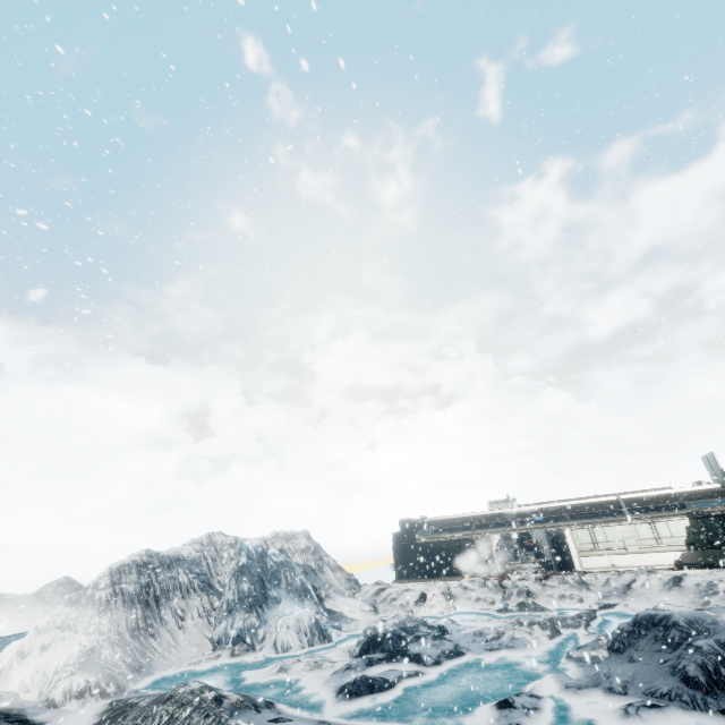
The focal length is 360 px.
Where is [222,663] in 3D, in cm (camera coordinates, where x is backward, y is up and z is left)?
(-1705, -1414, 658)

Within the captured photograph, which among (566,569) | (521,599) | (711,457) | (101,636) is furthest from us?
(711,457)

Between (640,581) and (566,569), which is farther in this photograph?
(566,569)

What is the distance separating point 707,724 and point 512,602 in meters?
14.9

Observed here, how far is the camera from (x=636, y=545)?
23.9 metres

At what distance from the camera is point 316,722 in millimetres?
10180

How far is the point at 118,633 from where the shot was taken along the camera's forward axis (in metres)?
17.4

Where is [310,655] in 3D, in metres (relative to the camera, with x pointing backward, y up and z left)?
(-16.22, -13.10, 2.31)

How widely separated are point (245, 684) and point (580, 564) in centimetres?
2261

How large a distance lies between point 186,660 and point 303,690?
829cm

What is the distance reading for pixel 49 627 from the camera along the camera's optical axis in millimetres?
17297

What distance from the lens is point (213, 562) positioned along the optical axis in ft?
83.4

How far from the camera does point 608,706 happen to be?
989 cm

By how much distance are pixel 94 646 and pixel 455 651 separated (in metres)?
15.8

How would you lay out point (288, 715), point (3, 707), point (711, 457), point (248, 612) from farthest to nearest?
point (711, 457) → point (248, 612) → point (3, 707) → point (288, 715)

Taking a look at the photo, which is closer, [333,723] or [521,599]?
[333,723]

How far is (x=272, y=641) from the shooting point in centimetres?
1800

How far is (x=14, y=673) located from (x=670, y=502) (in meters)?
38.2

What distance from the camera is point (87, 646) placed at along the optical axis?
1595 cm

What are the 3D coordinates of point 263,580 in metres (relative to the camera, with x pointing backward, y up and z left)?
(-23.34, -14.04, 6.38)

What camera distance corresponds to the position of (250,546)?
84.3 ft

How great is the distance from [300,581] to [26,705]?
13680mm

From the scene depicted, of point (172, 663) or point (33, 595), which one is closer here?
point (172, 663)
